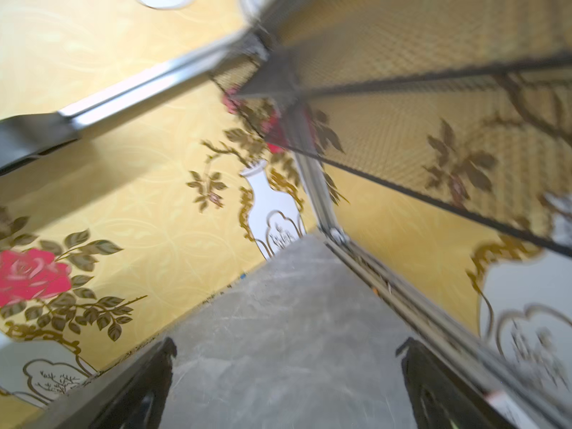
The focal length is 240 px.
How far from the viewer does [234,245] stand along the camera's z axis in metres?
0.546

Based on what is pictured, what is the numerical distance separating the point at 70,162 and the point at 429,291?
23.38 inches

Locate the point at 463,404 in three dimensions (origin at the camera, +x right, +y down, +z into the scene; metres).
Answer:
(0.047, 0.047, 0.064)

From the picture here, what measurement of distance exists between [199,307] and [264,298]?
0.167 m

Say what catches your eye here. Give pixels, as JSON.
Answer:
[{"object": "black mesh basket", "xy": [454, 111]}]

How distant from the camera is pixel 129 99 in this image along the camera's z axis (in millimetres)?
343

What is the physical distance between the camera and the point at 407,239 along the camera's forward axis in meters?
0.364

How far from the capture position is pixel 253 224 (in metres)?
0.546

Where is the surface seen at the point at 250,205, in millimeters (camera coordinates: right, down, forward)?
(-78, -17, 527)

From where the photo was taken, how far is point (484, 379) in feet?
0.920

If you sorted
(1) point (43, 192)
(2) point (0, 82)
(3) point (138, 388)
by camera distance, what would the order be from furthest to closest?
(1) point (43, 192) → (2) point (0, 82) → (3) point (138, 388)

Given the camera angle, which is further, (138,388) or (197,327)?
(197,327)

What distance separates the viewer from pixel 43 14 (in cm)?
32.1

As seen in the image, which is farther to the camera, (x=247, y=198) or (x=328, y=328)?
(x=247, y=198)

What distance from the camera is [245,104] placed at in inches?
17.16

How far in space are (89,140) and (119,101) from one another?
0.310 feet

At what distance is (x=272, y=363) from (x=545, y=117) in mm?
399

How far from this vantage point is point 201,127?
0.446 meters
